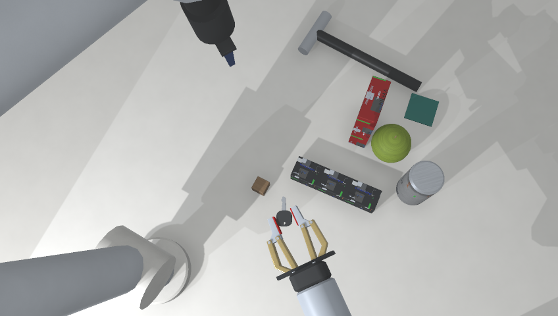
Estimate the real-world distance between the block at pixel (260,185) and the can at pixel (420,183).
12.5 inches.
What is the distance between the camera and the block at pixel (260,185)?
38.4 inches.
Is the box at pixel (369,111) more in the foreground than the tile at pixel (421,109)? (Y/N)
Y.
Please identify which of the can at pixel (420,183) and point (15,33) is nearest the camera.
Point (15,33).
